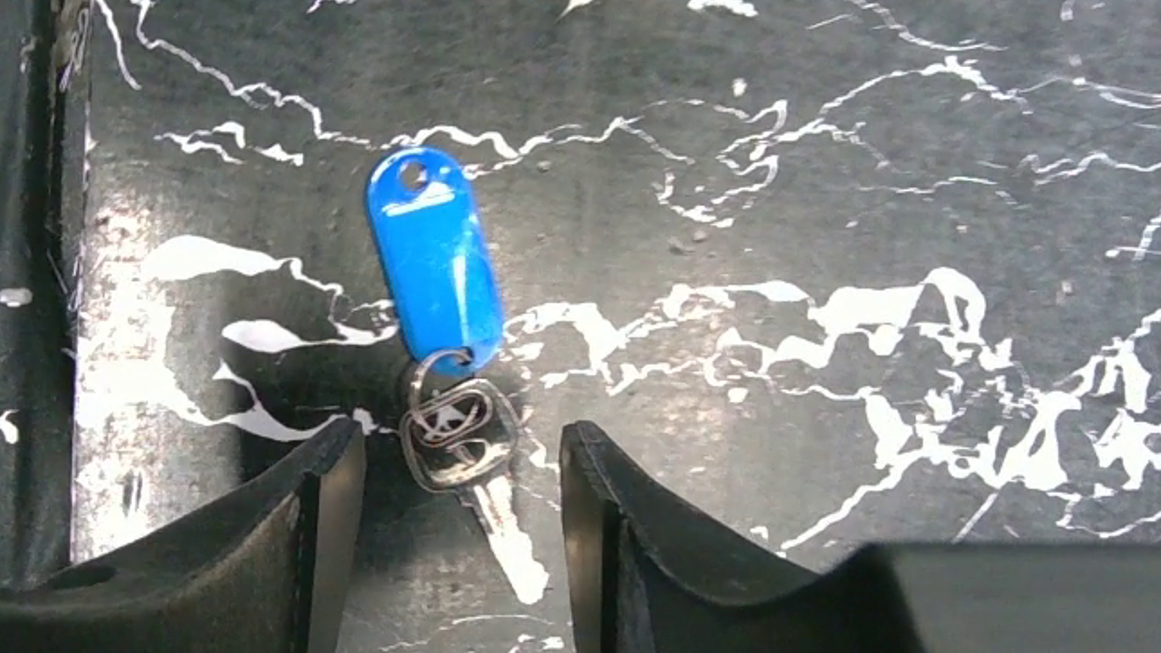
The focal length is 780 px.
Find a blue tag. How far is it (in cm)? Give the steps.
Position in the image: (420, 201)
Endpoints: (387, 275), (486, 247)
Apparent size = √((486 - 387)² + (275 - 247)²) = 103 px
Physical size ≈ 2.2 cm
Distance = focal length × physical size / apparent size = 780 × 2.2 / 103 = 16.7 cm
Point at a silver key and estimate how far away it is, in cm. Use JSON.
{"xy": [457, 430], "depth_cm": 16.8}
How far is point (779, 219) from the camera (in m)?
0.19
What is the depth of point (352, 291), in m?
0.16
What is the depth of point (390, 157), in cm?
16.3
